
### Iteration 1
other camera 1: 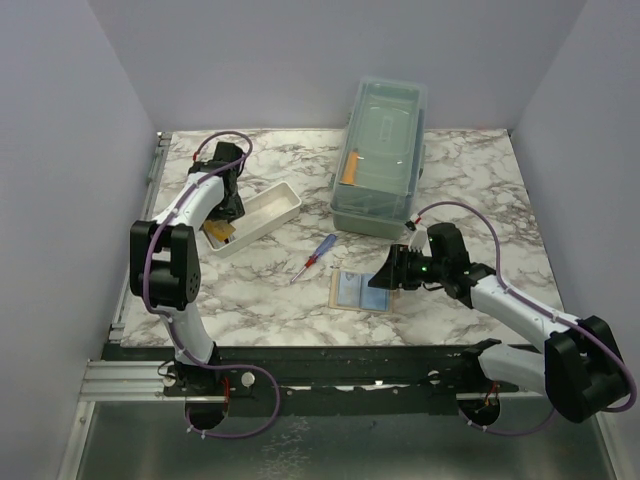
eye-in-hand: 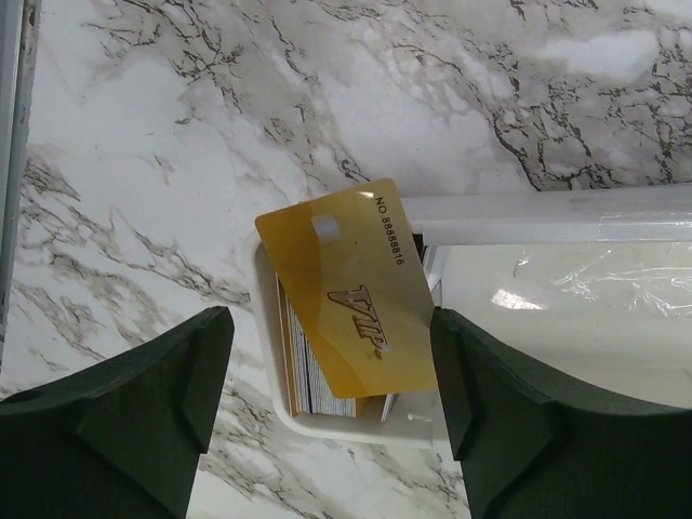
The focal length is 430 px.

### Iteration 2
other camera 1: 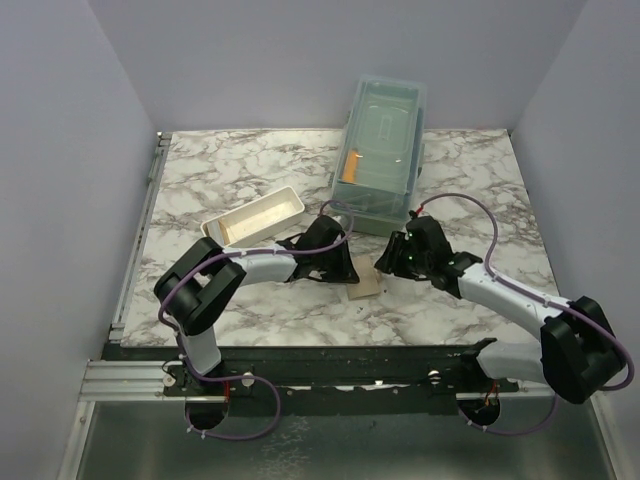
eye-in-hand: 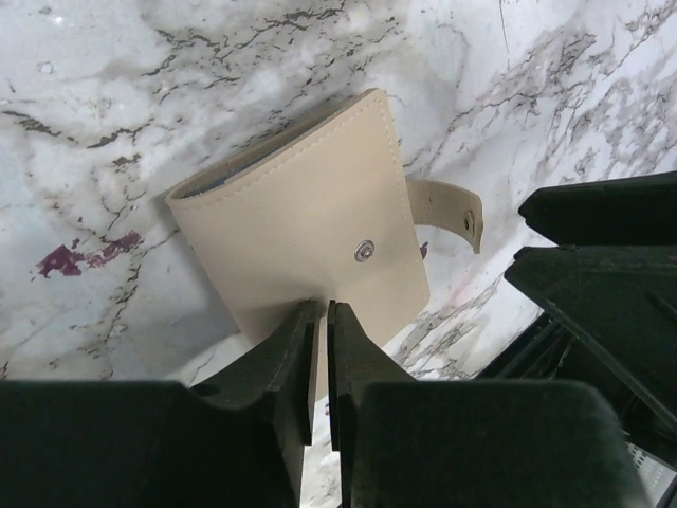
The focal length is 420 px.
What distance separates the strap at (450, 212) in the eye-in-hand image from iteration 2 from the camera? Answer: roughly 16.4 centimeters
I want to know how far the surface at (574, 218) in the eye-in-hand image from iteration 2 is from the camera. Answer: roughly 15.0 centimeters
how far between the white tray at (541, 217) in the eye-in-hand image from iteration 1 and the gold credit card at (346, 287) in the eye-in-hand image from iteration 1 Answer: roughly 6.9 centimeters
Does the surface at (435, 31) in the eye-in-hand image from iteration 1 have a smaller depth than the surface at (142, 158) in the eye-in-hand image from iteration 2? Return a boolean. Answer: false
